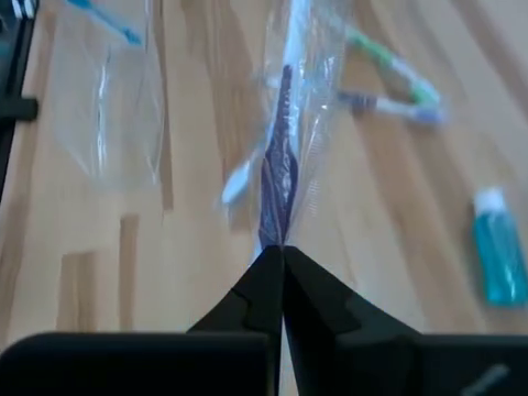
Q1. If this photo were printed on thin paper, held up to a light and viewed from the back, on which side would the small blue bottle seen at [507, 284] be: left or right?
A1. left

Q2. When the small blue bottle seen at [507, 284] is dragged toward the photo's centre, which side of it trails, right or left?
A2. right

